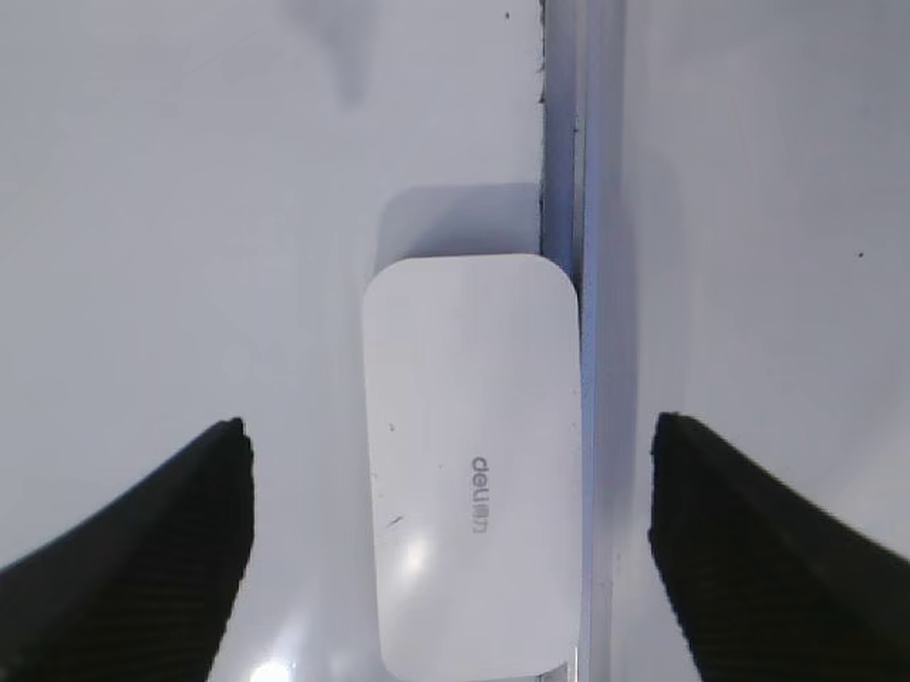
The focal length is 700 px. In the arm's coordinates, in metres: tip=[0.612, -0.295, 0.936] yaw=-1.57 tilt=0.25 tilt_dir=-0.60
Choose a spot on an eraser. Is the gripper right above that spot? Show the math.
Eraser: pixel (471, 503)
Going straight down, the gripper lands at: (409, 350)
Offset right in the image ~ 0.016 m
Offset up in the image ~ -0.044 m
Image right, in the arm's axes = (cos(yaw), sin(yaw)) = (cos(-1.57), sin(-1.57)) = (0.001, -1.000)
Image up, in the arm's axes = (-sin(yaw), cos(yaw)) = (1.000, 0.001)
Move = offset right * image right + offset up * image up = 0.016 * (0.001, -1.000) + (-0.044) * (1.000, 0.001) = (-0.044, -0.016) m
Goal = tip + move = (0.612, -0.295) + (-0.044, -0.016) = (0.568, -0.311) m
Distance to move = sqrt((-0.044)**2 + (-0.016)**2) = 0.047 m
Lined up (within 0.02 m)? 0.047 >= 0.02, so no
